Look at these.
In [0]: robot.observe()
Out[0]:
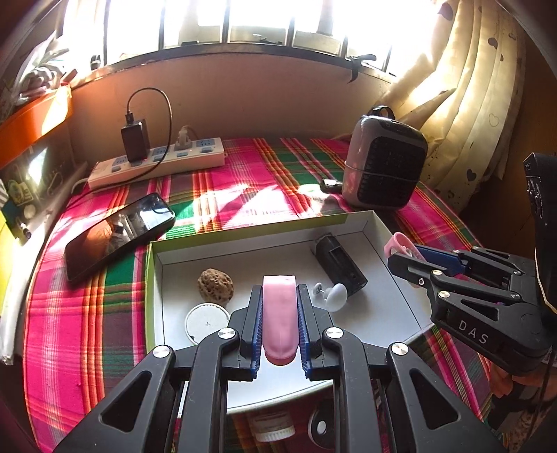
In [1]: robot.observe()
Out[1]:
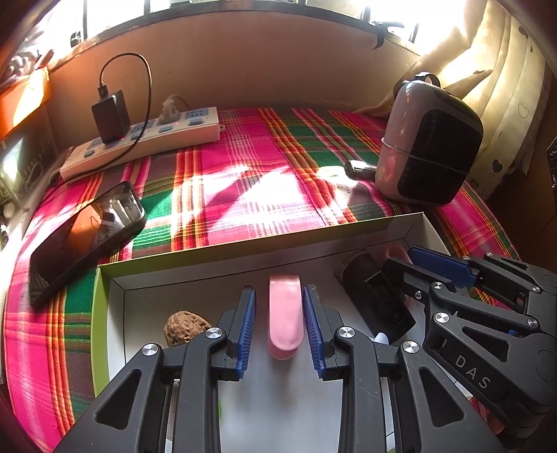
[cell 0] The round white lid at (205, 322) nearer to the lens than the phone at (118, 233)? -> Yep.
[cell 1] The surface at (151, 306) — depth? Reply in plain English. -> Maybe 4.7 in.
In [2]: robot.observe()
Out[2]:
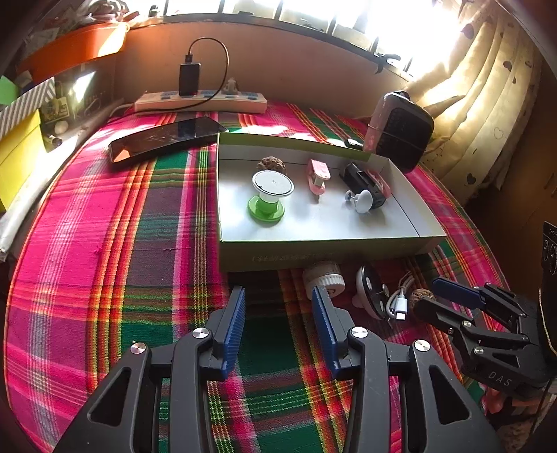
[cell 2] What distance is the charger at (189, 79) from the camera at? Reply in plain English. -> The depth is 11.3 in.
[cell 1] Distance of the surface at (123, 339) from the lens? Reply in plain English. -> It's 4.0 in away.
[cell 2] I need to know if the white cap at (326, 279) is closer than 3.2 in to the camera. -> Nope.
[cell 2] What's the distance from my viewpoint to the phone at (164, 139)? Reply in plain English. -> I'd say 8.6 in.
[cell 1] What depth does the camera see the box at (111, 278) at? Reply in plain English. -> I'd estimate 4.2 in.
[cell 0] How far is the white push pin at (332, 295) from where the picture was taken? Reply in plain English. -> About 6.6 in.
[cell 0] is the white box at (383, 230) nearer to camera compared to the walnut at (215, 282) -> Nope.
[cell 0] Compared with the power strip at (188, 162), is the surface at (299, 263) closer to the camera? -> Yep.
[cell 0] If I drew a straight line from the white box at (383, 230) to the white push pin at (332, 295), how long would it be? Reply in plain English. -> I'd say 4.1 in.
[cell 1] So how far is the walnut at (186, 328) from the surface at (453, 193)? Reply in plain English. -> About 10.9 in, straight-line.
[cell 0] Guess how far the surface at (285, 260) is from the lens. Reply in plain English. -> The depth is 8.4 in.
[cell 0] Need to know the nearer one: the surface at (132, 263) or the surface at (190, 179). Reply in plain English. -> It looks like the surface at (132, 263) is nearer.
